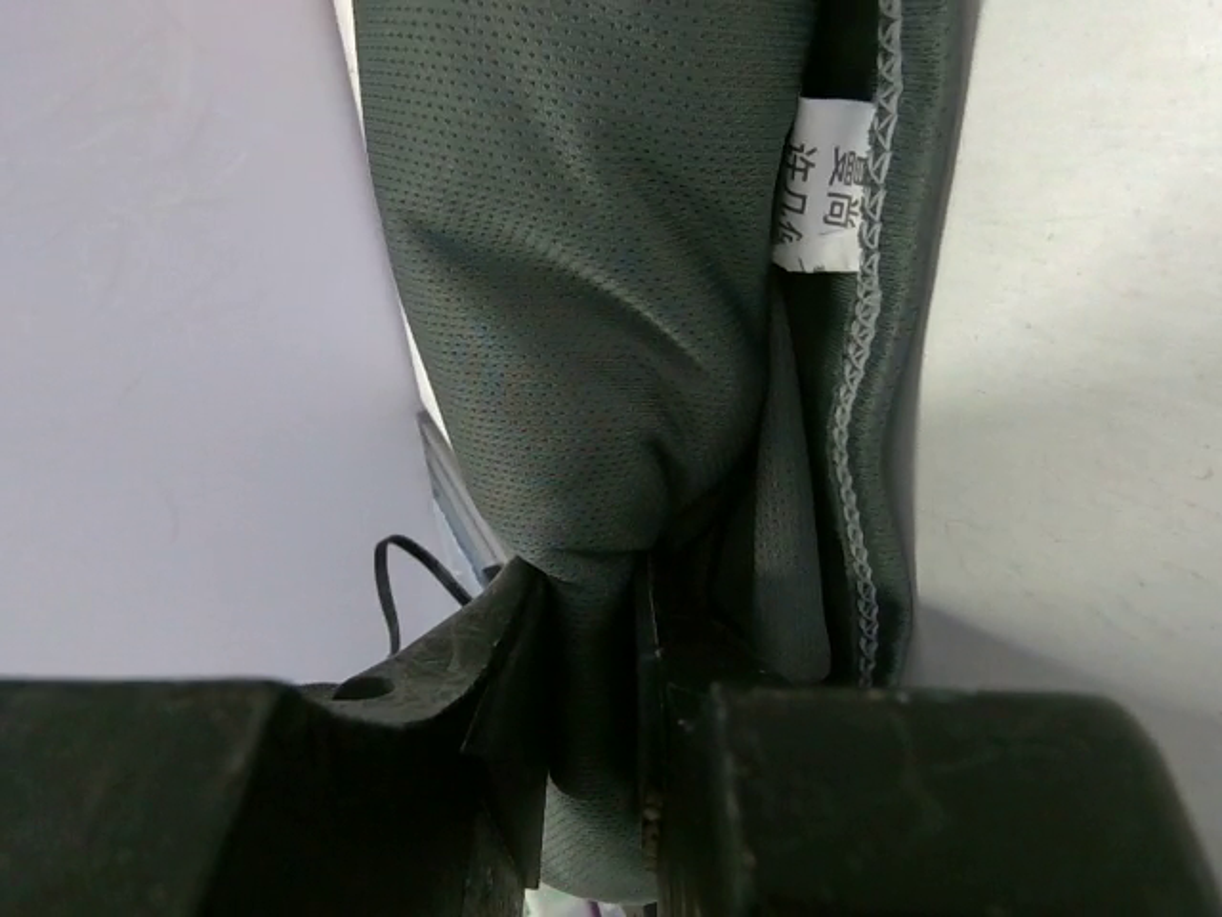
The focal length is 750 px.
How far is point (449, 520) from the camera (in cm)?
58.7
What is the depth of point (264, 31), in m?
0.448
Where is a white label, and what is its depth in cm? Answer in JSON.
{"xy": [829, 138], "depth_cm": 9.0}
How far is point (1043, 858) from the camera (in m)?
0.029
